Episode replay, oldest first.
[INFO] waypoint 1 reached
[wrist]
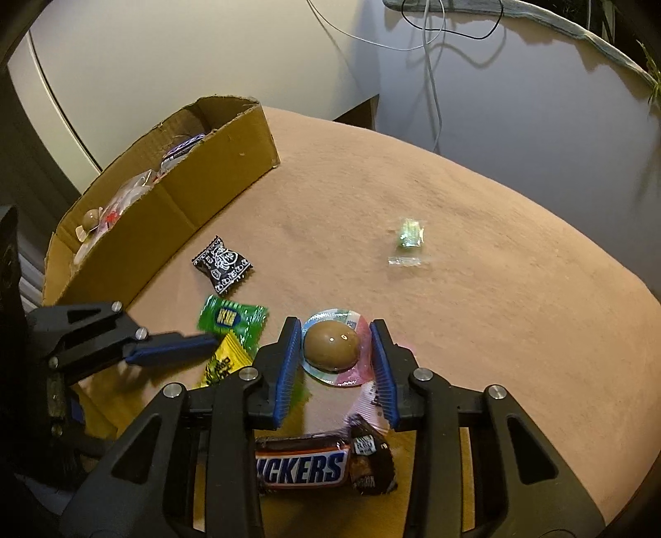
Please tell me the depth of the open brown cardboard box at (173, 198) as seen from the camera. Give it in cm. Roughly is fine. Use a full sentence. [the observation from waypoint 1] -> Looking through the camera, the open brown cardboard box at (173, 198) is about 15 centimetres away.
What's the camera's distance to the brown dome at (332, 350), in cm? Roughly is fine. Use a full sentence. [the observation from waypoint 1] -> Seen from the camera, the brown dome at (332, 350) lies at a depth of 11 centimetres.
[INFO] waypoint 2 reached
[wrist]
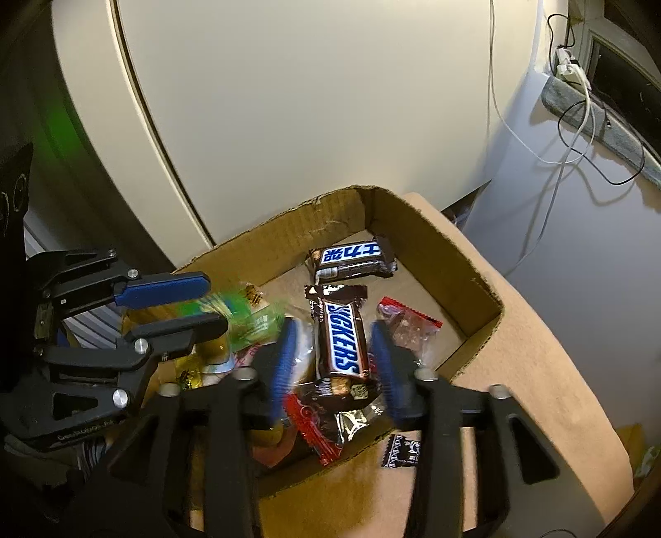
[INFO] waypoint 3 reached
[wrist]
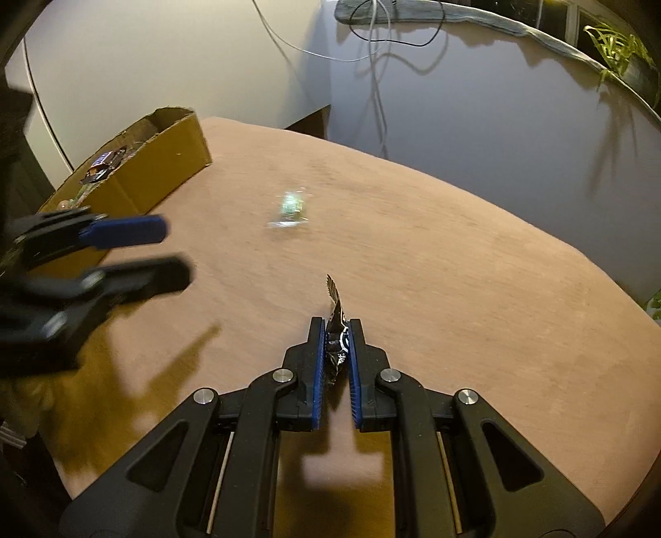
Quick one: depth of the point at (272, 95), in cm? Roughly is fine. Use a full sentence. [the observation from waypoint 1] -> In camera coordinates, the point at (272, 95) has a depth of 36 centimetres.
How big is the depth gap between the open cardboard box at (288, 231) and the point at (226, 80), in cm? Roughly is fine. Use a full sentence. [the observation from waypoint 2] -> The depth gap between the point at (226, 80) and the farther open cardboard box at (288, 231) is 9 centimetres.
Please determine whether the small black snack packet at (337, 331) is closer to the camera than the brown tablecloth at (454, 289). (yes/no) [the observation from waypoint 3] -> Yes.
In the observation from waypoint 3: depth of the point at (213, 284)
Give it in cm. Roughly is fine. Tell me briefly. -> The point at (213, 284) is at a depth of 15 centimetres.
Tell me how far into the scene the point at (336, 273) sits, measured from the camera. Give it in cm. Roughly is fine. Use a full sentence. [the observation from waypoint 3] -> From the lens, the point at (336, 273) is about 15 centimetres away.
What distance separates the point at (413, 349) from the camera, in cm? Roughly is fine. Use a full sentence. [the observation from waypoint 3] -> Looking through the camera, the point at (413, 349) is about 12 centimetres away.
